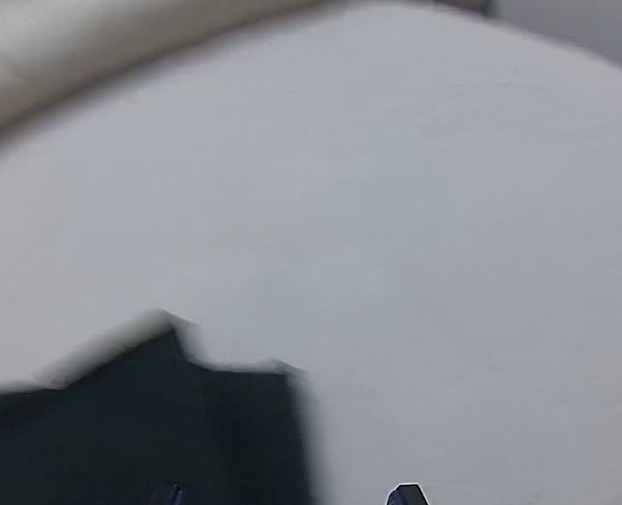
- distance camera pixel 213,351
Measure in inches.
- 8 in
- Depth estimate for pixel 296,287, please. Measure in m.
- 0.22 m
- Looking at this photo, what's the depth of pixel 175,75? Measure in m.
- 0.52 m
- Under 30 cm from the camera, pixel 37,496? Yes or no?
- yes
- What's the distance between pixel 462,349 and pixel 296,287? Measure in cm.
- 7 cm
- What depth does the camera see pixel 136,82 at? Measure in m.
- 0.55 m
